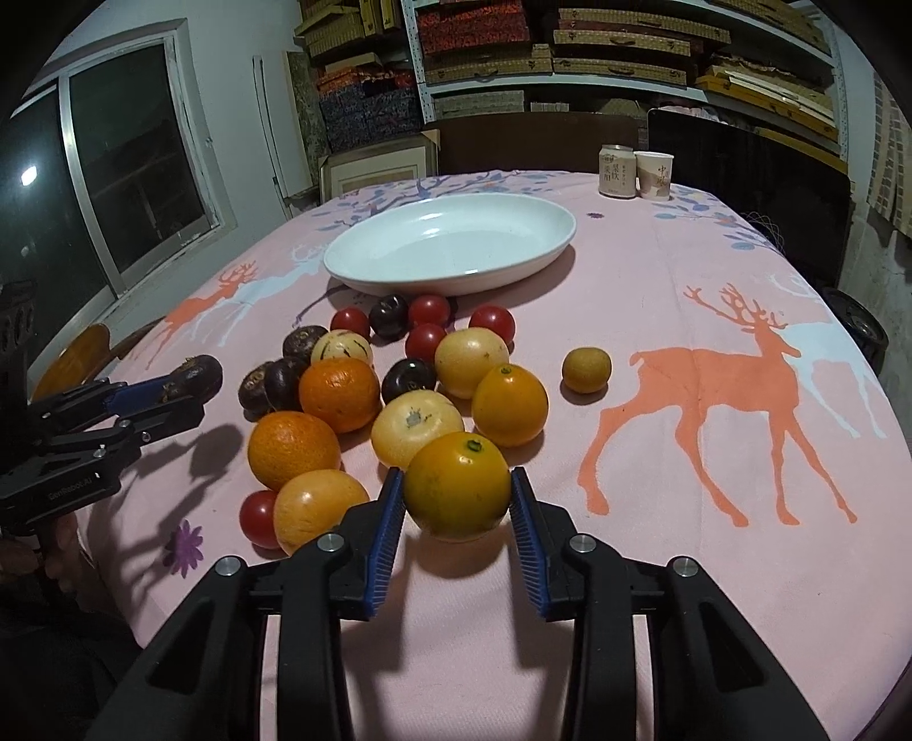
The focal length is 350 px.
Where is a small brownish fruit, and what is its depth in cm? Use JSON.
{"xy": [586, 371], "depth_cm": 17.9}
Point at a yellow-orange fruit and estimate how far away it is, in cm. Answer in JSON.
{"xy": [456, 476], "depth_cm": 10.3}
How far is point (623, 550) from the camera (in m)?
0.123
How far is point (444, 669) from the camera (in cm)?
9.7
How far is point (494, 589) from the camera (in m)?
0.121
